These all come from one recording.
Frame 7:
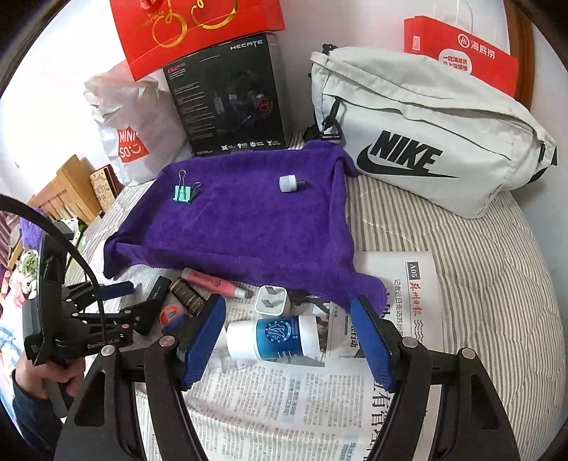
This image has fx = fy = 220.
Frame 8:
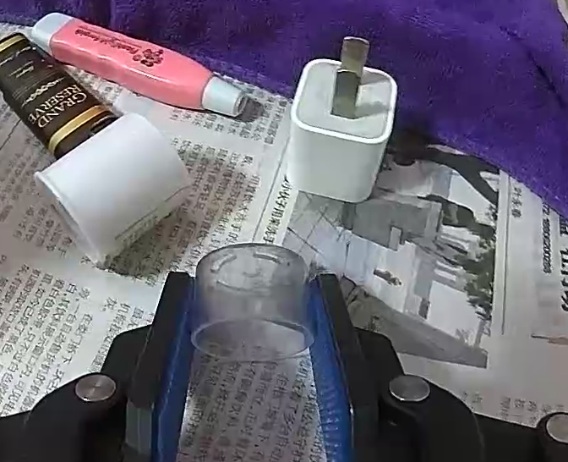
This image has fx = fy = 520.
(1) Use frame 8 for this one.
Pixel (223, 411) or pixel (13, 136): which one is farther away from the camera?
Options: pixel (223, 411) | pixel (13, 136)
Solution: pixel (13, 136)
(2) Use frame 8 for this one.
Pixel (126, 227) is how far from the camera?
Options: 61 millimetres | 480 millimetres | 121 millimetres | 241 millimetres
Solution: 121 millimetres
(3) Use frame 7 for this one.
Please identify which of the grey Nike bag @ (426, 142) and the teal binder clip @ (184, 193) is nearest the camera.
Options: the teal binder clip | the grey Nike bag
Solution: the grey Nike bag
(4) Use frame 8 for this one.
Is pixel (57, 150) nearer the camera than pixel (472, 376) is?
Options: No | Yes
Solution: No
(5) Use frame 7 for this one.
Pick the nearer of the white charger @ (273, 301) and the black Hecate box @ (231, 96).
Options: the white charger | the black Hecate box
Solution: the white charger
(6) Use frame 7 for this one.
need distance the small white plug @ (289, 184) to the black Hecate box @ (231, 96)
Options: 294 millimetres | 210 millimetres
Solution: 210 millimetres
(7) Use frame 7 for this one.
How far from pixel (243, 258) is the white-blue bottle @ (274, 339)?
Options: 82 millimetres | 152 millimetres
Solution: 82 millimetres
